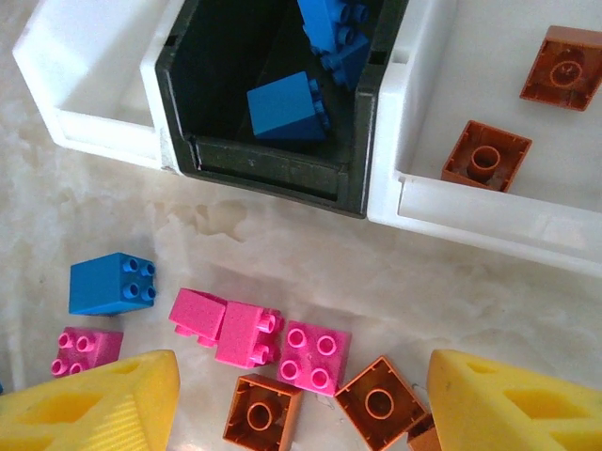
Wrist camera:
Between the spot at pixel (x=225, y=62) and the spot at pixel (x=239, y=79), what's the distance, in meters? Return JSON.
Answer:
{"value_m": 0.02}
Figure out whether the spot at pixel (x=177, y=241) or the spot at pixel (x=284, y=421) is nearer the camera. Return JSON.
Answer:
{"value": "spot at pixel (x=284, y=421)"}
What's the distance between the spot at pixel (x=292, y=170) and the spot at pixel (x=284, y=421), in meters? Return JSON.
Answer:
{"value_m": 0.13}
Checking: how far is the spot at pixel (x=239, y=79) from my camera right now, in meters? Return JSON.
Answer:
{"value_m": 0.24}
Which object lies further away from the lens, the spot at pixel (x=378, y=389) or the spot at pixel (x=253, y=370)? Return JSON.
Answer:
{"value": "spot at pixel (x=253, y=370)"}
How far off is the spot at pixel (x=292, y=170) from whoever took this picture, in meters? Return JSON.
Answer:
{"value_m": 0.20}
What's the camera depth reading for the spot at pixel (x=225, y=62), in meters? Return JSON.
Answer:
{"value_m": 0.23}
